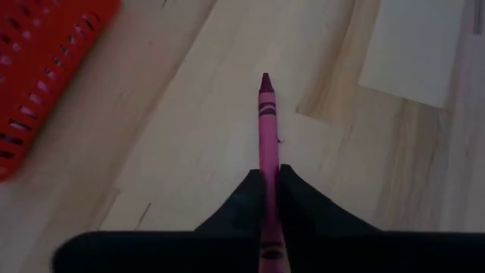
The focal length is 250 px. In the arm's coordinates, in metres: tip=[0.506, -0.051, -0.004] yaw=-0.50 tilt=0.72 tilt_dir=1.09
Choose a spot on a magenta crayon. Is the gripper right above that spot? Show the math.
Magenta crayon: pixel (264, 124)
Where the gripper would land: (269, 179)
Offset right in the image ≈ -0.002 m
Offset up in the image ≈ 0.021 m
Image right, in the arm's axes = (cos(yaw), sin(yaw)) = (cos(-0.50), sin(-0.50)) = (0.878, -0.479)
Image up, in the arm's axes = (-sin(yaw), cos(yaw)) = (0.479, 0.878)
Move = offset right × image right + offset up × image up = -0.002 × (0.878, -0.479) + 0.021 × (0.479, 0.878) = (0.008, 0.019) m
New position = tip + move = (0.506, -0.051) + (0.008, 0.019) = (0.514, -0.032) m
Length of the move = √(0.008² + 0.019²) = 0.021 m
Lined up (within 0.02 m)? 0.021 ≥ 0.02, so no
